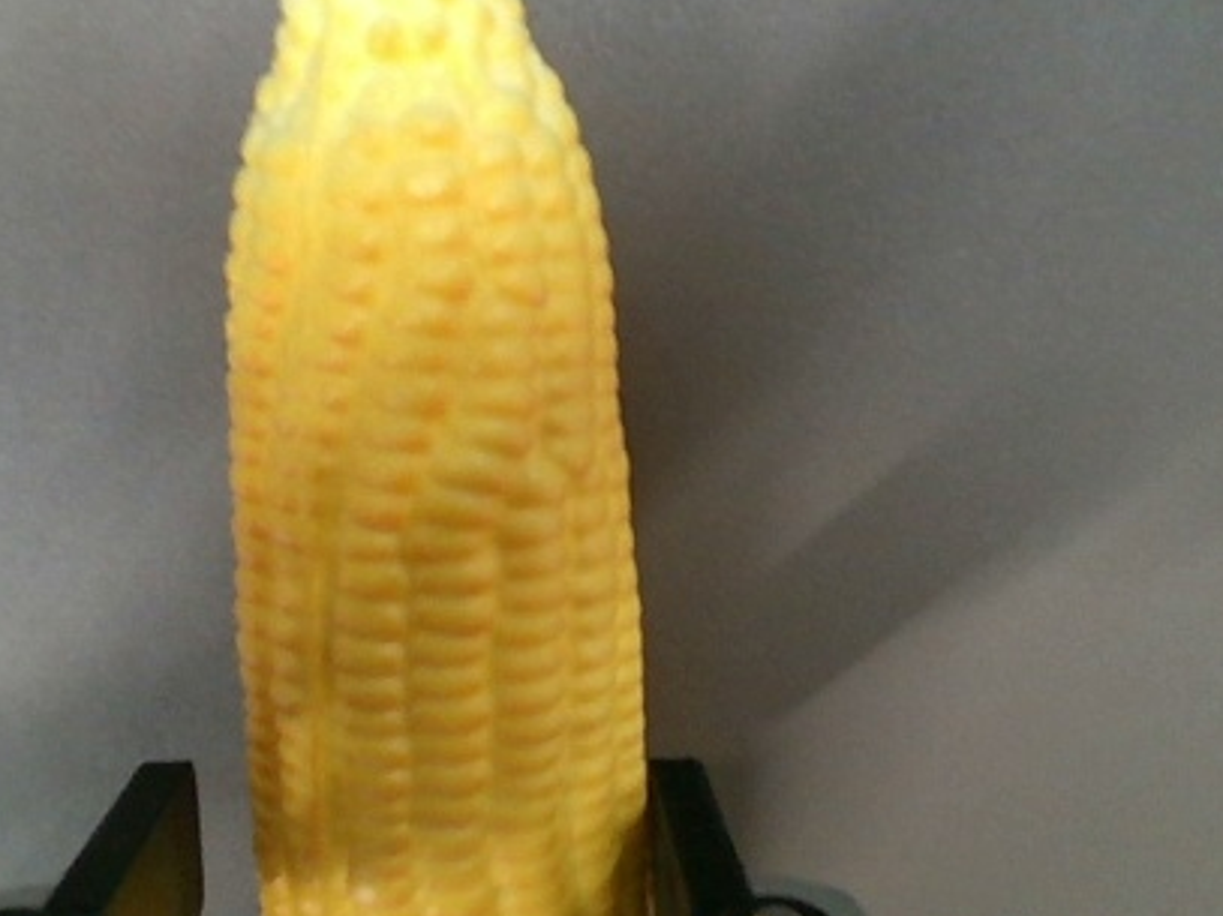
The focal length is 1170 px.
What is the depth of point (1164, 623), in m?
0.169
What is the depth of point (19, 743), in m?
0.173
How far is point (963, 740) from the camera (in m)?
0.174
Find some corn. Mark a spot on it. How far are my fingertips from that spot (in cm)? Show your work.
Where the fingertips would meet: at (423, 806), depth ≈ 16.4 cm
Corn: at (428, 454), depth ≈ 12.6 cm
Forward = object depth − fingertip depth = 12.6 − 16.4 = -3.8 cm
Right of the fingertips ≈ 0.3 cm
Down from the fingertips ≈ -5.2 cm
Distance = √(forward² + right² + down²) = √((-3.8)² + 0.3² + (-5.2)²) = 6.4 cm
